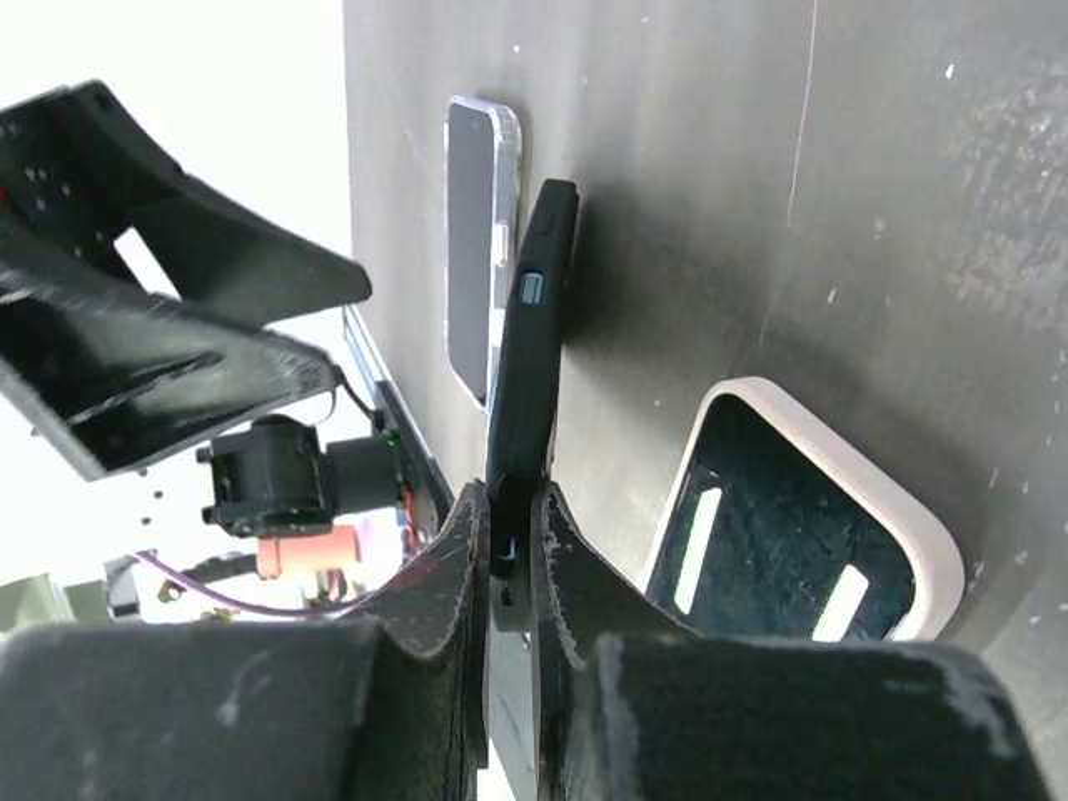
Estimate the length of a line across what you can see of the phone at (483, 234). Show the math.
Physical size ~ 15.0 cm
Endpoints: (483, 100), (483, 408)
Size in the image = 408 - 100 = 308 px
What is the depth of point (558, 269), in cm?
17.9
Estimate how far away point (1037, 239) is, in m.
0.109
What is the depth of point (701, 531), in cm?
18.6
